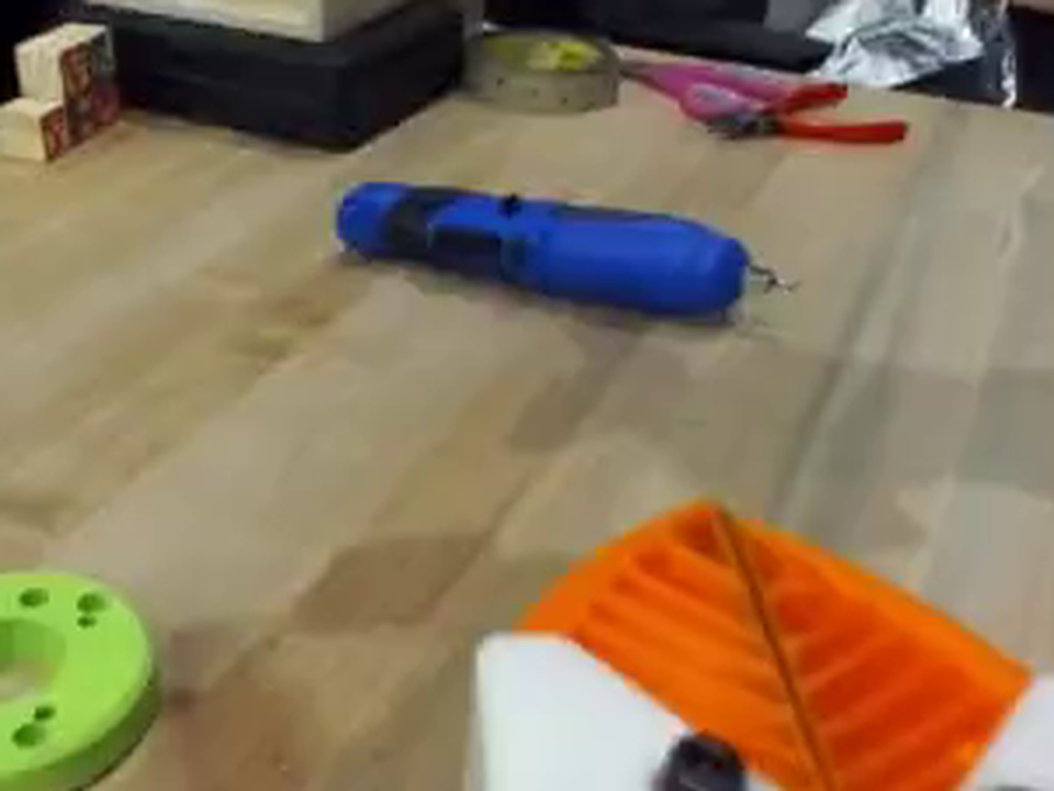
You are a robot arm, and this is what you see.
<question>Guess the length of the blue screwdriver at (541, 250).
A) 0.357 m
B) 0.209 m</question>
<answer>B)</answer>
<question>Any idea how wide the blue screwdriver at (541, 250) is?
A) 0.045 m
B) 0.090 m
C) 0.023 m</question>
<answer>A)</answer>
